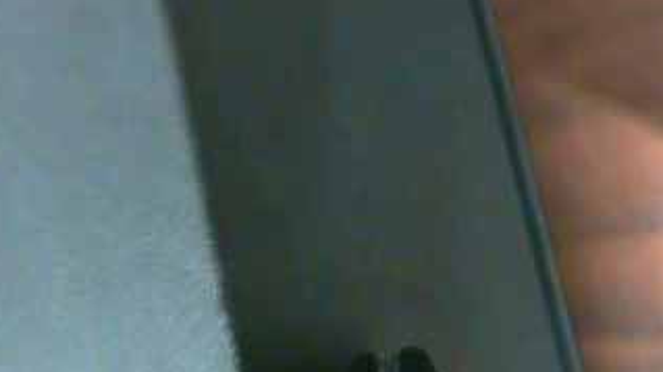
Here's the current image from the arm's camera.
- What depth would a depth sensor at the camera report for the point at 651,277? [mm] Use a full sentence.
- In camera coordinates, the point at 651,277 has a depth of 129 millimetres.
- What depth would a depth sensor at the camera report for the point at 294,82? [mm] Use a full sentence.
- In camera coordinates, the point at 294,82 has a depth of 101 millimetres.
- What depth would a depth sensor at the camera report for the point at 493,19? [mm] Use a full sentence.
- In camera coordinates, the point at 493,19 has a depth of 143 millimetres.
